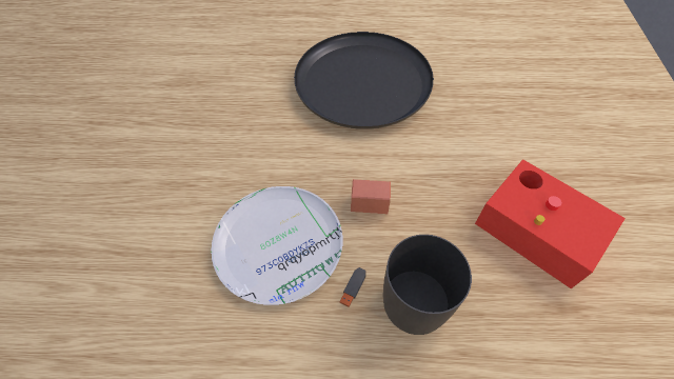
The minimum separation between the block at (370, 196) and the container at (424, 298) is 7.8 centimeters.
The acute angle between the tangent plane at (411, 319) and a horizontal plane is 89 degrees.
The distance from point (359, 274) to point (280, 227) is 11.8 centimeters.
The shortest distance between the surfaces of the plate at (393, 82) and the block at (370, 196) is 10.3 centimeters.
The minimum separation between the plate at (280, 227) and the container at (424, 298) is 6.0 centimeters.
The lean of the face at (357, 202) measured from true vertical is 1 degree.
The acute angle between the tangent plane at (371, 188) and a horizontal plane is 0 degrees.
